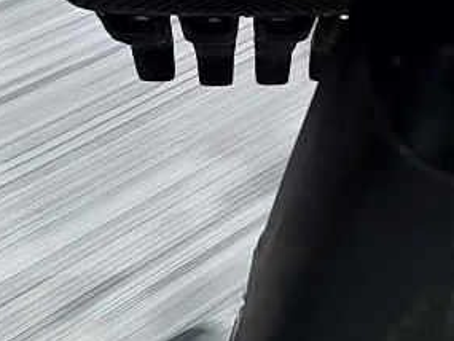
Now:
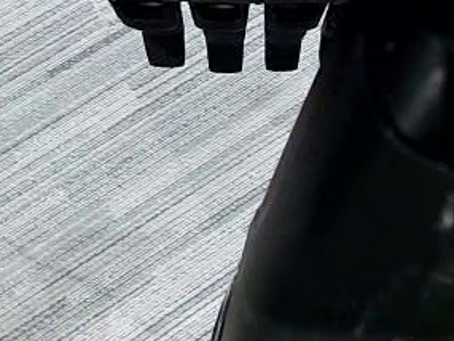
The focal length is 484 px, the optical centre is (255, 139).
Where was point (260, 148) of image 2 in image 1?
[120, 239]
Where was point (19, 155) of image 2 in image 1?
out of view
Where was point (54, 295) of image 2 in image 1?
out of view
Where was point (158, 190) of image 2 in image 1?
[2, 284]
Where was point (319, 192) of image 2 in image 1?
on the gripper
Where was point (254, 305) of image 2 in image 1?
on the gripper
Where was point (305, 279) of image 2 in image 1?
on the gripper
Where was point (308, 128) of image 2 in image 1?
on the gripper
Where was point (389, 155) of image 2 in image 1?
on the gripper
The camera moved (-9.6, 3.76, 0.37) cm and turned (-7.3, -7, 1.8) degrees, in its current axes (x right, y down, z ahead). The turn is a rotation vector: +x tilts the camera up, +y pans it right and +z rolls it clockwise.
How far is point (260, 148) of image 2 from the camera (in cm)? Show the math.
Same point in image 1: (120, 239)
Lens distortion: small
Without the rotation = (120, 239) rotated by (7.3, 7, -1.8) degrees = (186, 177)
Shift in x = 186 - 260 = -74 px
Pixels from centre = 186 - 255 = -69 px
Depth = (focal length * move right - pixels from centre * move ahead) / shift = (484 * (-9.6) - (-69) * 0.37) / (-74) = (-4646.4 - (-25.53)) / (-74) = -4620.87 / (-74) = 62.4 cm
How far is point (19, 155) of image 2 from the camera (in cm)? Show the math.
Same point in image 1: out of view, so can't triangulate
Estimated depth: about 62.9 cm
